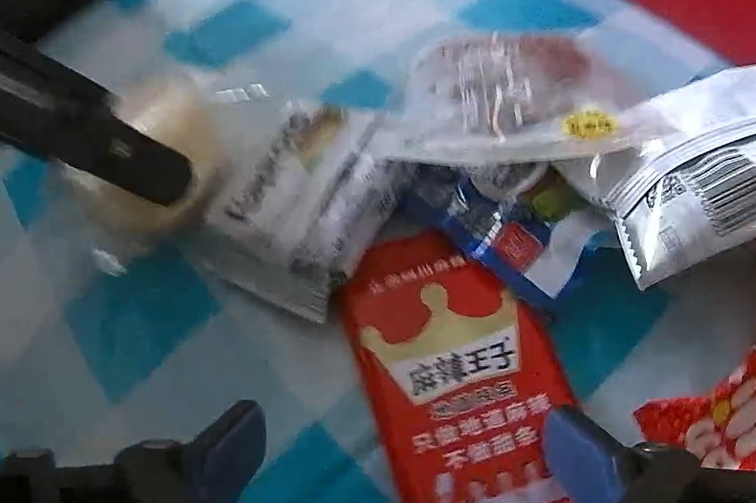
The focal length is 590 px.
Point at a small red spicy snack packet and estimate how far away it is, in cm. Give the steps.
Position in the image: (460, 371)
Edge pixels: (380, 436), (563, 377)
Apparent size = sqrt((563 - 380)^2 + (436 - 377)^2) = 192 px
True size: about 5.8 cm
Distance from the camera = focal length * true size / apparent size = 590 * 5.8 / 192 = 17.8 cm
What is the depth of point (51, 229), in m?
0.233
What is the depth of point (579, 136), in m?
0.173
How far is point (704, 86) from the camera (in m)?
0.172
